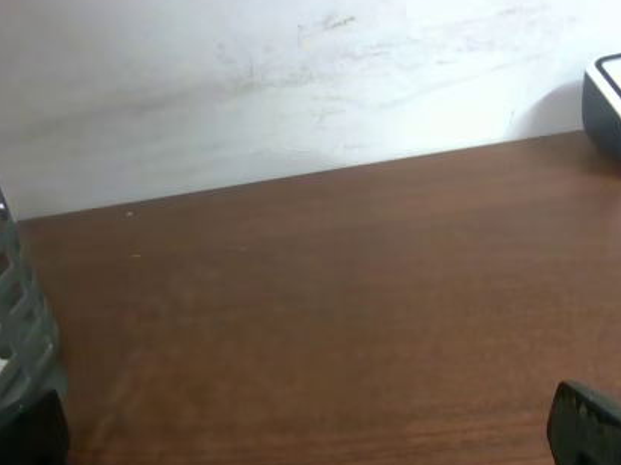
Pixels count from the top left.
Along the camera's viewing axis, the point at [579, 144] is 0.550 metres out.
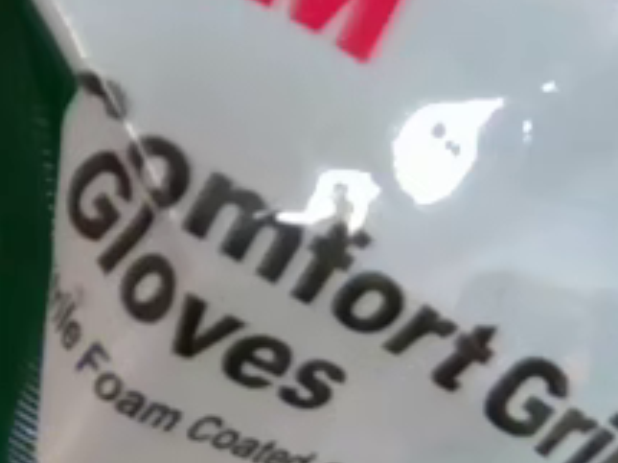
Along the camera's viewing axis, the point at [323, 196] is 0.067 metres out.
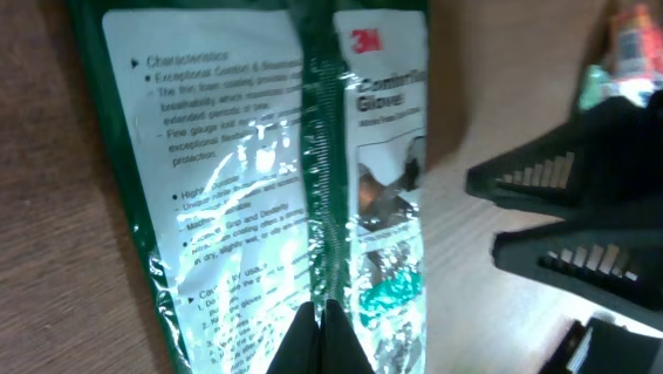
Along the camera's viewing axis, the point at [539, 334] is 0.436 metres out.
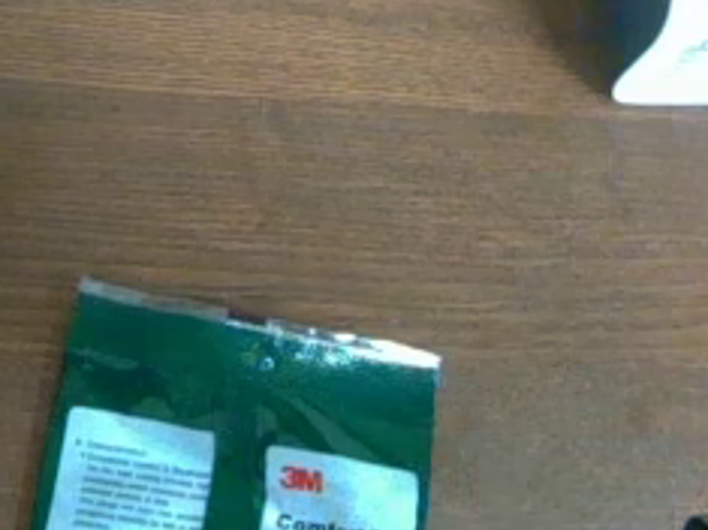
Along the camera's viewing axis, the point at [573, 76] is 0.440 metres out.
